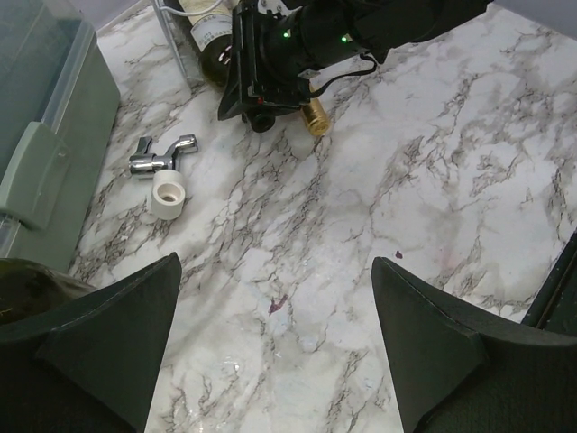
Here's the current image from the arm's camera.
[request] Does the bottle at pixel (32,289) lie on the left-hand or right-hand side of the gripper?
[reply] left
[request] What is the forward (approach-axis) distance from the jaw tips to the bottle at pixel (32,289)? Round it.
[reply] 2 centimeters
